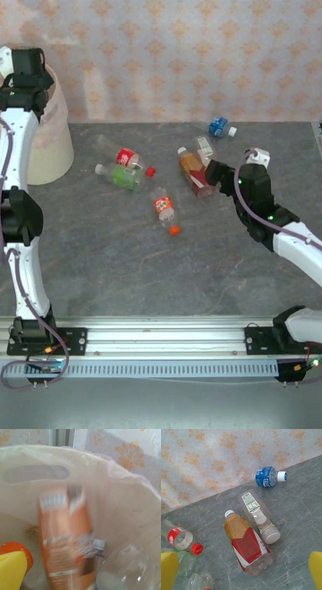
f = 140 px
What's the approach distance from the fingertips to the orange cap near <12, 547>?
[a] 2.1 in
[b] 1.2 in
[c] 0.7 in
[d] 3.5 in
d

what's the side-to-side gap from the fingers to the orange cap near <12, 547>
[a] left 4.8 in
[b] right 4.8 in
a

